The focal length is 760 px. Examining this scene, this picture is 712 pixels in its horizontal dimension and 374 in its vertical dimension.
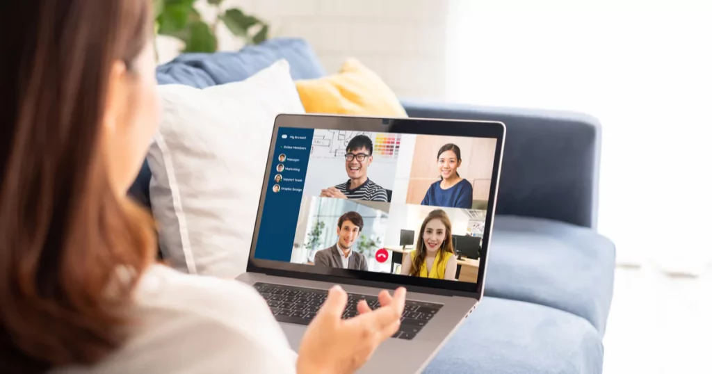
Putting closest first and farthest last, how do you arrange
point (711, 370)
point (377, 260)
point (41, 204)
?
point (41, 204) < point (377, 260) < point (711, 370)

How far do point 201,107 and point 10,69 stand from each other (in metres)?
0.77

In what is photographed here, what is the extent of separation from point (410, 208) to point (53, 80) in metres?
0.72

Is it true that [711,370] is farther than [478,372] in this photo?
Yes

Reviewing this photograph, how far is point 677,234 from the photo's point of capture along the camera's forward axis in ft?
9.04

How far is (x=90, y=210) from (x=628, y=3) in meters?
2.56

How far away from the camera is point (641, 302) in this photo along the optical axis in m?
2.53

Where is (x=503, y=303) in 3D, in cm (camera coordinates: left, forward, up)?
(-27, 140, -21)

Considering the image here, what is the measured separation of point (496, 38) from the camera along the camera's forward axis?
278cm

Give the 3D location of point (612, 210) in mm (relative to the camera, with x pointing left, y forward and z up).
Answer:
(-939, 2787, -85)

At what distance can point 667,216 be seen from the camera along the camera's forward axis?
2.75 m

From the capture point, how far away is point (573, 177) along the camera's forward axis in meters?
1.99

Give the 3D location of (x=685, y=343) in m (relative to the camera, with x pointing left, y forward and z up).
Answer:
(-0.96, 2.21, -0.45)

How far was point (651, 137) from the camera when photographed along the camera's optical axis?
8.87 ft

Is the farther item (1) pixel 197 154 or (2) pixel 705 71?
(2) pixel 705 71

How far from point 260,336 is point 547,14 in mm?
2470

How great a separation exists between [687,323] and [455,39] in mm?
1273

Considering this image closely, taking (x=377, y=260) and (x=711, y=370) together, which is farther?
(x=711, y=370)

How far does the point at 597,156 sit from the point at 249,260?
46.7 inches

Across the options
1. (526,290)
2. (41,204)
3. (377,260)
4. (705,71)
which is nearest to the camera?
(41,204)

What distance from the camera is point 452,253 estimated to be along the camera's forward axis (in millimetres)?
1061

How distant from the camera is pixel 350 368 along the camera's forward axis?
720mm

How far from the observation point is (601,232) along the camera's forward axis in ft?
9.23
